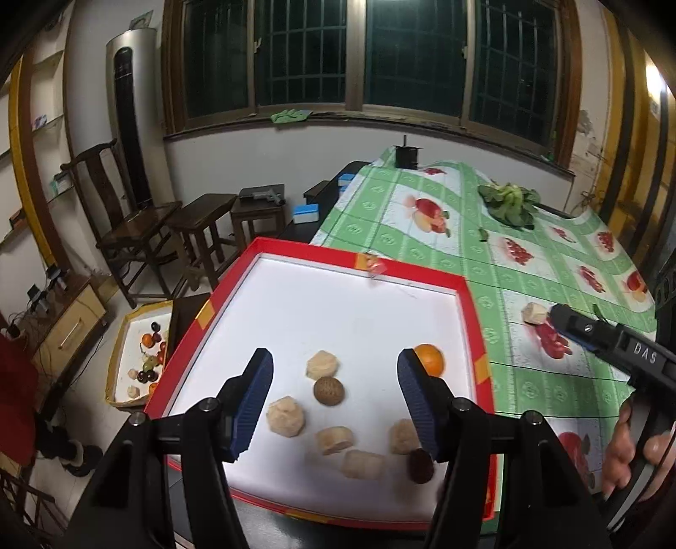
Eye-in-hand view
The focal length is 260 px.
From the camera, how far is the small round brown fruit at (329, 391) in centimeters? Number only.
17.9
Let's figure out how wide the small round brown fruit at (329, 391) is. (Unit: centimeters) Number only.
2.3
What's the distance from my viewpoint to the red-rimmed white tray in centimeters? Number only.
27.2
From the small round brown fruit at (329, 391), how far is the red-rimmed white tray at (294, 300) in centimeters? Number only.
11.8
